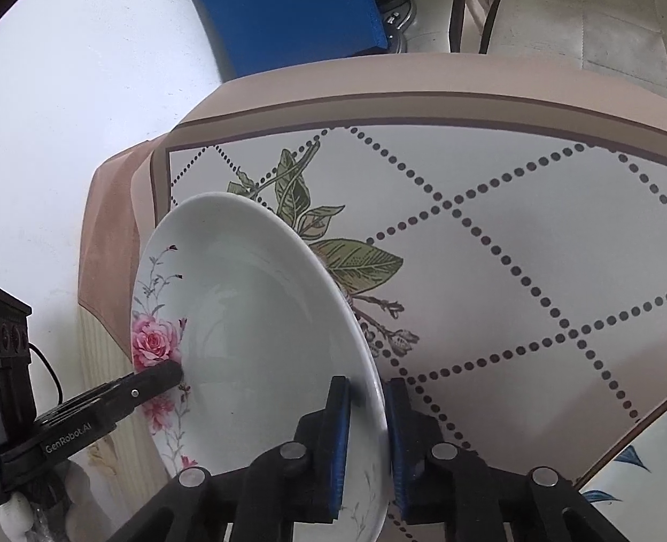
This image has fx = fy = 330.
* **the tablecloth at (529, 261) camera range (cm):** 9.4
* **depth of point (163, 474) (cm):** 27.6
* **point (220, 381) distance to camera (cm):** 17.4
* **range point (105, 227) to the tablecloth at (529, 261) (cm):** 43.1
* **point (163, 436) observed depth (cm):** 18.3
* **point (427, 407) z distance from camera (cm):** 11.4
